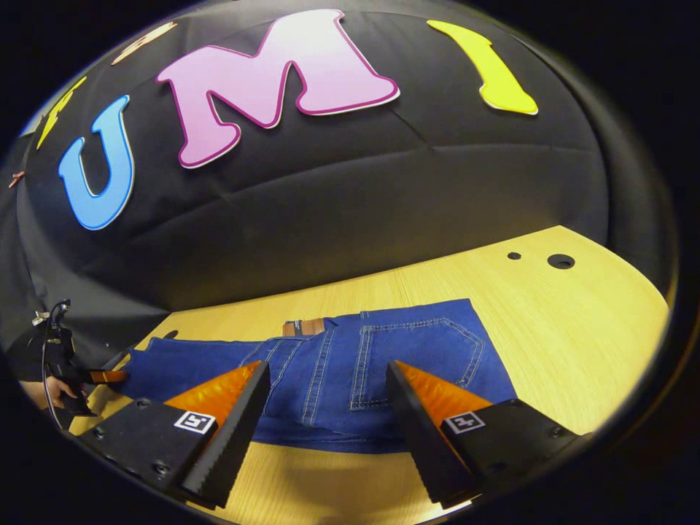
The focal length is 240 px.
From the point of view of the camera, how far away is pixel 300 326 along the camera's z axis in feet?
1.09

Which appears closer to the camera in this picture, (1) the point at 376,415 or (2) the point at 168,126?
(1) the point at 376,415

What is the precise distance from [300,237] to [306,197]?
8.2cm

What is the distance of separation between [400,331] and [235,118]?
0.42 meters

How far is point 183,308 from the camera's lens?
505mm

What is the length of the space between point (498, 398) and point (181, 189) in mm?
548

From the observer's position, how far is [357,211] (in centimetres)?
36.5

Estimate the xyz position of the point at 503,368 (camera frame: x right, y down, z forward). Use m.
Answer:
(0.158, 0.117, 0.174)

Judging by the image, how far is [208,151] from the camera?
0.28m

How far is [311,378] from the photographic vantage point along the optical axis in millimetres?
220

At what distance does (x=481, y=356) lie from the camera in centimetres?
19.2

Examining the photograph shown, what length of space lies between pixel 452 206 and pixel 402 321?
0.23 metres

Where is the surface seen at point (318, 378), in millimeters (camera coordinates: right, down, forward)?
(-31, 140, 218)

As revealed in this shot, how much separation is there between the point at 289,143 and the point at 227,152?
102mm

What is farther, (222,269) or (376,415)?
(222,269)

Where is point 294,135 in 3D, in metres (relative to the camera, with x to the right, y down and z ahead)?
(-0.076, -0.212, 0.290)

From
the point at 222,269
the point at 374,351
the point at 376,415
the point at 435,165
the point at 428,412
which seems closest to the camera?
the point at 428,412

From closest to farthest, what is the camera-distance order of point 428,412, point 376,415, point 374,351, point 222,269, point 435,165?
point 428,412
point 376,415
point 374,351
point 435,165
point 222,269

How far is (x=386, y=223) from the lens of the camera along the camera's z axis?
0.38 m

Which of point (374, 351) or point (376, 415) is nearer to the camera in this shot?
point (376, 415)

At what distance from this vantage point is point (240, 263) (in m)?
0.42

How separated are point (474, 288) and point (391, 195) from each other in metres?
0.21

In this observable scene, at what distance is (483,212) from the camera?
1.186 ft
